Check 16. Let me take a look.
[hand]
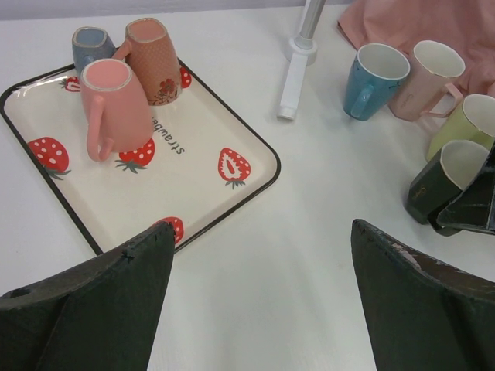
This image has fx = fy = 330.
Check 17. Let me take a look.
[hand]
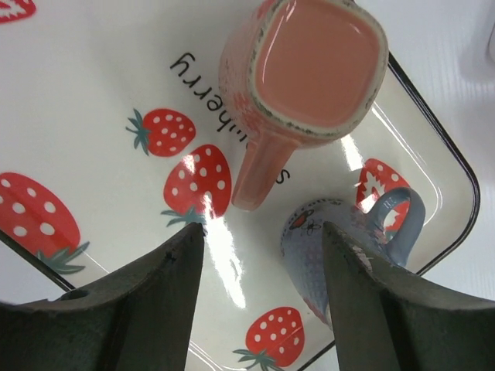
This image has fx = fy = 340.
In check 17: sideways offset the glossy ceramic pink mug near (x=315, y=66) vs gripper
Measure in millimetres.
Right by 20 millimetres
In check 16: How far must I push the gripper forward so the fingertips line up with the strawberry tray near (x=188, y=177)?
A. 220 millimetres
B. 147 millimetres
A
